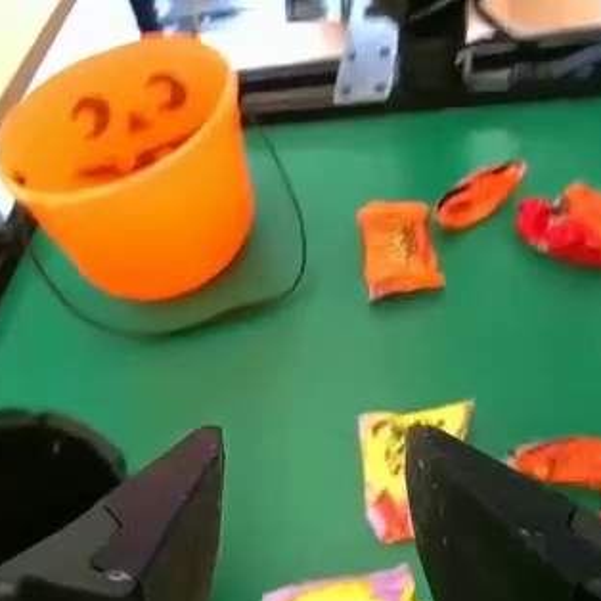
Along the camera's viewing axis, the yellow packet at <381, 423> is 0.371 metres out.
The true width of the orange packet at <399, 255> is 0.046 metres.
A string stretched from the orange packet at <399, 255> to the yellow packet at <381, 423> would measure 0.132 metres.
